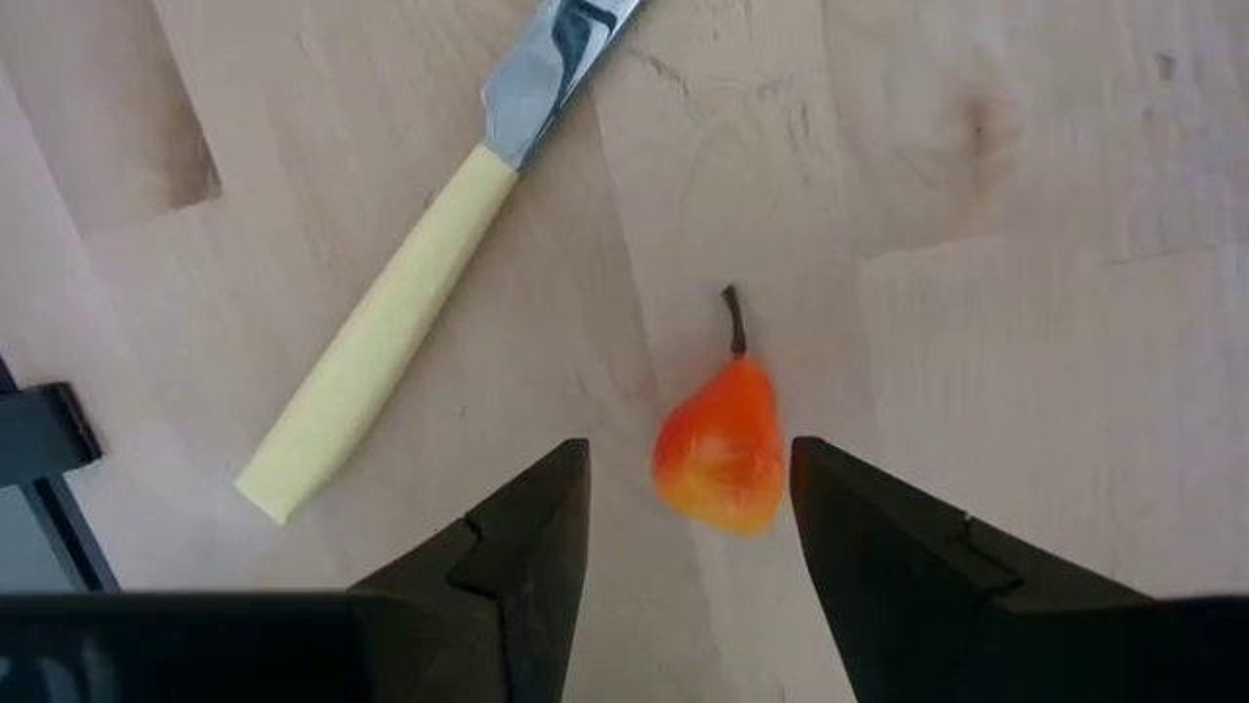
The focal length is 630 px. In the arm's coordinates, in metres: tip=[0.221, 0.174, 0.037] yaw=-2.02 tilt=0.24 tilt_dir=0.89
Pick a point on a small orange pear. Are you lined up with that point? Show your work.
Small orange pear: at (717, 448)
Spot straight below the gripper: (702, 417)
Gap right in the picture ≈ 0.003 m
Gap up in the picture ≈ -0.004 m
Picture right, in the arm's axes = (cos(yaw), sin(yaw)) = (cos(-2.02), sin(-2.02)) = (-0.434, -0.901)
Picture up, in the arm's axes = (-sin(yaw), cos(yaw)) = (0.901, -0.434)
Move = gap right × picture right + gap up × picture up = 0.003 × (-0.434, -0.901) + (-0.004) × (0.901, -0.434) = (-0.005, -0.001) m
Goal = tip + move = (0.221, 0.174) + (-0.005, -0.001) = (0.216, 0.173) m
Distance to move = √((-0.005)² + (-0.001)²) = 0.005 m
Lined up (within 0.02 m)? 0.005 < 0.02, so yes
